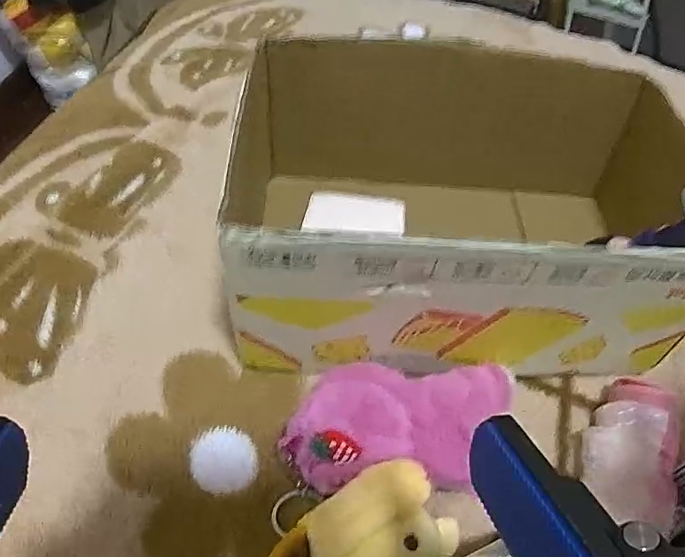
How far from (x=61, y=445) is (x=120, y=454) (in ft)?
0.104

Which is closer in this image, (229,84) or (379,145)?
(379,145)

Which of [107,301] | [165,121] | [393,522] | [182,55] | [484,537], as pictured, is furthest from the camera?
[182,55]

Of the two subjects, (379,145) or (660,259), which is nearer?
(660,259)

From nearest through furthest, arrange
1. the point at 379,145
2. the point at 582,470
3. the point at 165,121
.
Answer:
the point at 582,470
the point at 379,145
the point at 165,121

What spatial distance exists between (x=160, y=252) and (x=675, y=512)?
34.0 centimetres

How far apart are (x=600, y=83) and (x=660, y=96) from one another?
0.040m

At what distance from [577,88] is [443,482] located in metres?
0.237

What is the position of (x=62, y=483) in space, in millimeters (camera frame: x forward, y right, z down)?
(222, -129, 99)

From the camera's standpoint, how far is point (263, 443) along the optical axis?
253 millimetres

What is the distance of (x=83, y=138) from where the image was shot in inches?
15.98

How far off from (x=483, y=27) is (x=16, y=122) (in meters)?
1.151

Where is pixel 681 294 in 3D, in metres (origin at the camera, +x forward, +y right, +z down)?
(0.227, 0.165, 0.009)

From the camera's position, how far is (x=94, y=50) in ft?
3.519

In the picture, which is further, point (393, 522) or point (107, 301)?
point (107, 301)

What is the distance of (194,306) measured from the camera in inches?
11.79

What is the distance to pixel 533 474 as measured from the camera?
89 millimetres

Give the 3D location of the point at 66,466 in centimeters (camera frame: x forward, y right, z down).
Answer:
(22.8, -13.0, 9.2)

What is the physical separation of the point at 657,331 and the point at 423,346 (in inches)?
5.11

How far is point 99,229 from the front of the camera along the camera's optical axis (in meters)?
0.334

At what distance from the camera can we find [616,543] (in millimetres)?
69

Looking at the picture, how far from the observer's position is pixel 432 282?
0.215m

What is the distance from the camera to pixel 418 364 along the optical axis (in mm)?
271
